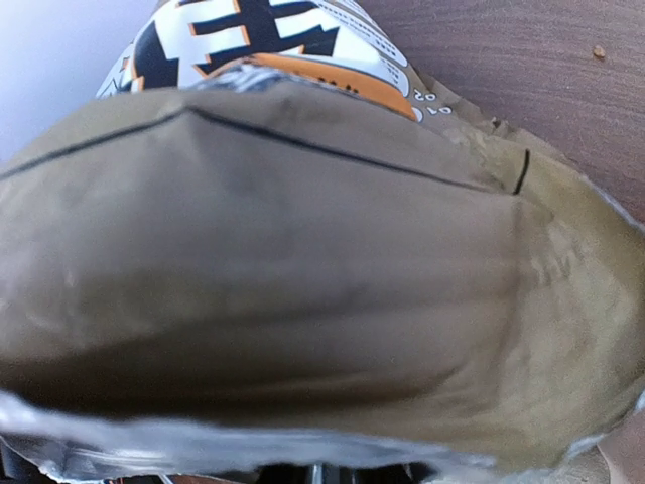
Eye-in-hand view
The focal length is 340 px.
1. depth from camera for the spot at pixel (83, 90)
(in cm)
35.7 centimetres
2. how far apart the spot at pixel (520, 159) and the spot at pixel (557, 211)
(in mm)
34 millimetres
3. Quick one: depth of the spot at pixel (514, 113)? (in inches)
7.0 inches
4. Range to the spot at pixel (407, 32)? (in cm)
23.2 centimetres
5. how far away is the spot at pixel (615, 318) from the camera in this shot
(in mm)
124 millimetres
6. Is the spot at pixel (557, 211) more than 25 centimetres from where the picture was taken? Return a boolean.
false
